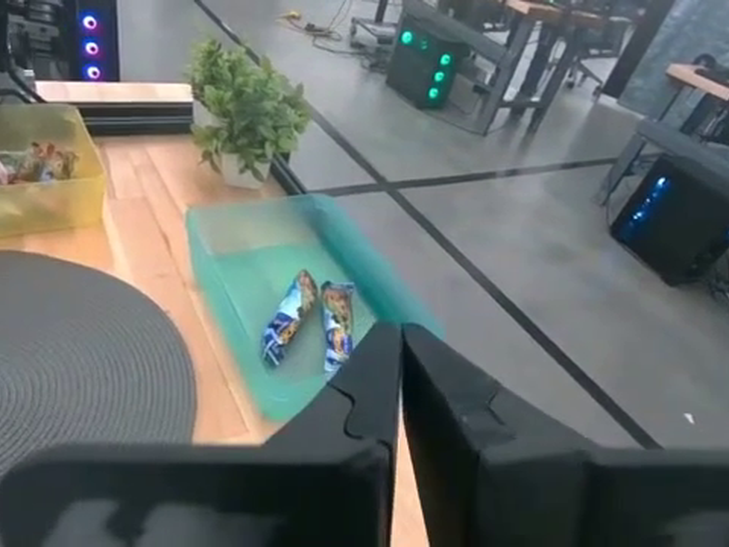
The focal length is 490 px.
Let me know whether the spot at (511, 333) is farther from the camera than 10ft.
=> no
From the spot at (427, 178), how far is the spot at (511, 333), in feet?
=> about 3.9ft
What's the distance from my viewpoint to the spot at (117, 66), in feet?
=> about 8.4ft
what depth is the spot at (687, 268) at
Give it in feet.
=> about 8.6ft
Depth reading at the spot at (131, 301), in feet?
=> about 1.6ft
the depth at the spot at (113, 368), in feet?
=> about 1.4ft
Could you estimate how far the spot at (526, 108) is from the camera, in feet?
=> about 12.5ft
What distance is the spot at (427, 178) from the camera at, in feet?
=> about 9.4ft
